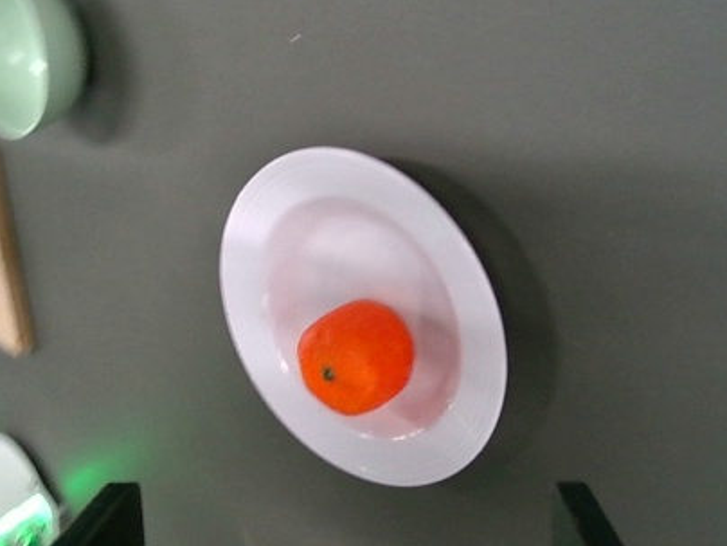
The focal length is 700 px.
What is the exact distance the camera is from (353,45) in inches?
15.82

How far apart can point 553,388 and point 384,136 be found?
0.175m

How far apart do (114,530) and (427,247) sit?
0.260 metres

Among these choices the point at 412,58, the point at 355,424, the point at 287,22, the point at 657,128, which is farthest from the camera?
the point at 355,424

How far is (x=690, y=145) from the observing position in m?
0.309

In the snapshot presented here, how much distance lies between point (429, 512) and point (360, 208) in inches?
8.66

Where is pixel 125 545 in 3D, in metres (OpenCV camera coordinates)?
(-0.049, 0.056, 0.144)

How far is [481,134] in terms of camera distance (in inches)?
14.57

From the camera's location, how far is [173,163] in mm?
533

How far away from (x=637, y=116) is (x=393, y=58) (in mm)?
139

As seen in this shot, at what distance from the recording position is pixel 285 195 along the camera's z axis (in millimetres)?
429

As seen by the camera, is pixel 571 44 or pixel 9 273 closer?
pixel 571 44

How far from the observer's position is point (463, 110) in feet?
1.222

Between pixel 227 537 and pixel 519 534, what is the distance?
0.317 metres

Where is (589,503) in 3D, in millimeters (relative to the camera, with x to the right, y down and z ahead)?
(45, 45, 136)

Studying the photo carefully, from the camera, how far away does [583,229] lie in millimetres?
352

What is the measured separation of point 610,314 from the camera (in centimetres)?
35.7

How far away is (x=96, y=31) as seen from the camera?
54.2 centimetres

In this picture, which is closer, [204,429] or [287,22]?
[287,22]

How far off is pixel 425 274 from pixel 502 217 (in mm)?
57

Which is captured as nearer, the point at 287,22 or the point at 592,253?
the point at 592,253

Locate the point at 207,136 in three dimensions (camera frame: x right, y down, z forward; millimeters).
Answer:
(-111, -98, 501)

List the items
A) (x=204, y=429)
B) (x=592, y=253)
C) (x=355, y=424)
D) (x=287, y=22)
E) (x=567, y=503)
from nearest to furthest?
(x=567, y=503) → (x=592, y=253) → (x=287, y=22) → (x=355, y=424) → (x=204, y=429)
